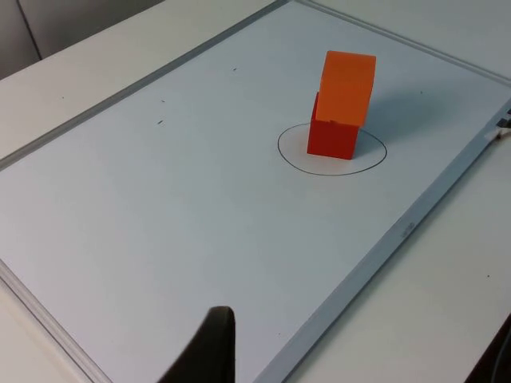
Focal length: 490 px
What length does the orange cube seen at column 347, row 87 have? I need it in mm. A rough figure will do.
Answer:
My estimate is 109 millimetres.
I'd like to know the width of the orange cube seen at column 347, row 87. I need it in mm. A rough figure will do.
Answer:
Close to 51 millimetres.
